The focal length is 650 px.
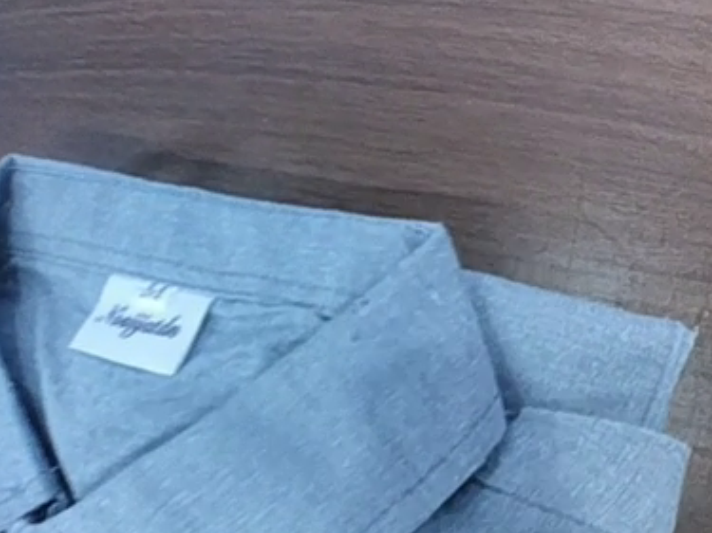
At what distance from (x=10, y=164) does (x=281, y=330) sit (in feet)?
0.342

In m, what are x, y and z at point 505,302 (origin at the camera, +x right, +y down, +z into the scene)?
(0.034, 0.008, 0.144)

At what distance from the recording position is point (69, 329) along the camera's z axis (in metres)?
0.152

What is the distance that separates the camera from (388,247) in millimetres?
145

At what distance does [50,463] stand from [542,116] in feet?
0.509

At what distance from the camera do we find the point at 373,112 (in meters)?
0.181

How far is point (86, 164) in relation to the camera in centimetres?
20.5

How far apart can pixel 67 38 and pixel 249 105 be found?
95mm

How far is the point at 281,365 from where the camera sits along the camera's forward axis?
12.7cm

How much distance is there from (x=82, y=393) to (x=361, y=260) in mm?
73

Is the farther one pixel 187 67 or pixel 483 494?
pixel 187 67

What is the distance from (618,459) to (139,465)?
10.1cm

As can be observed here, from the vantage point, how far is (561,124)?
16.5 cm

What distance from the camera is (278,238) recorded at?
15.4 cm

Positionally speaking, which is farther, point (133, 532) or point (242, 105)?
point (242, 105)

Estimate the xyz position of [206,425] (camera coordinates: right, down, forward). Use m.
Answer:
(-0.030, 0.032, 0.124)

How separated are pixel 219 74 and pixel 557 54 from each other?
10.4 centimetres

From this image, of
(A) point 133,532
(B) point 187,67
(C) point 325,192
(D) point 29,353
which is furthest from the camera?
(B) point 187,67

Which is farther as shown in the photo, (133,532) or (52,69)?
(52,69)

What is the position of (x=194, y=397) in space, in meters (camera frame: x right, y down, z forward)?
(-0.035, 0.029, 0.136)

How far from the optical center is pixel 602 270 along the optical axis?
15.4 cm

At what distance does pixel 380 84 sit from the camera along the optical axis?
182 mm

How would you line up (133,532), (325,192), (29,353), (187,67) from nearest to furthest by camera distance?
(133,532) → (29,353) → (325,192) → (187,67)
